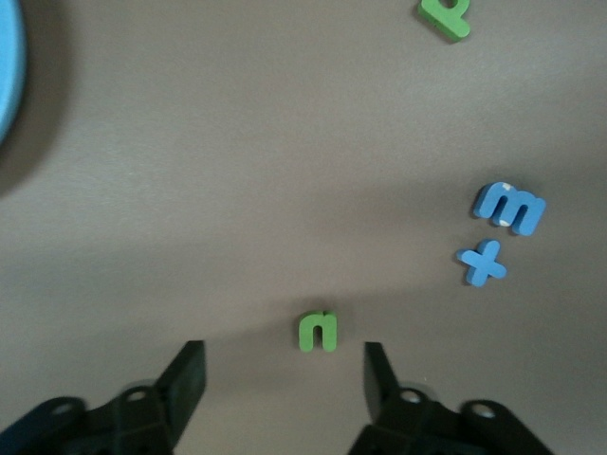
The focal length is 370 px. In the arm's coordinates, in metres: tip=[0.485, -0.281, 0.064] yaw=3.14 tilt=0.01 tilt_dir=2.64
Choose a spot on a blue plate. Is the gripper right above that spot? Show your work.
Blue plate: at (15, 84)
Going straight down, the gripper lands at: (289, 319)
Gap right in the picture ≈ -0.135 m
Gap up in the picture ≈ 0.138 m
Picture right, in the arm's axes = (cos(yaw), sin(yaw)) = (cos(3.14), sin(3.14)) = (-1.000, 0.002)
Picture up, in the arm's axes = (-sin(yaw), cos(yaw)) = (-0.002, -1.000)
Move = gap right * picture right + gap up * picture up = -0.135 * (-1.000, 0.002) + 0.138 * (-0.002, -1.000) = (0.135, -0.138) m
Target = tip + move = (0.485, -0.281) + (0.135, -0.138) = (0.620, -0.419) m
Distance to move = sqrt(0.135^2 + (-0.138)^2) = 0.193 m
Lined up (within 0.02 m)? 0.193 >= 0.02, so no
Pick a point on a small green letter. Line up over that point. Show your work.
Small green letter: at (325, 319)
Going straight down, the gripper lands at: (289, 319)
Gap right in the picture ≈ 0.023 m
Gap up in the picture ≈ 0.001 m
Picture right, in the arm's axes = (cos(yaw), sin(yaw)) = (cos(3.14), sin(3.14)) = (-1.000, 0.002)
Picture up, in the arm's axes = (-sin(yaw), cos(yaw)) = (-0.002, -1.000)
Move = gap right * picture right + gap up * picture up = 0.023 * (-1.000, 0.002) + 0.001 * (-0.002, -1.000) = (-0.023, -0.001) m
Target = tip + move = (0.485, -0.281) + (-0.023, -0.001) = (0.462, -0.282) m
Distance to move = sqrt((-0.023)^2 + (-0.001)^2) = 0.023 m
Already lined up (within 0.02 m)? 0.023 >= 0.02, so no
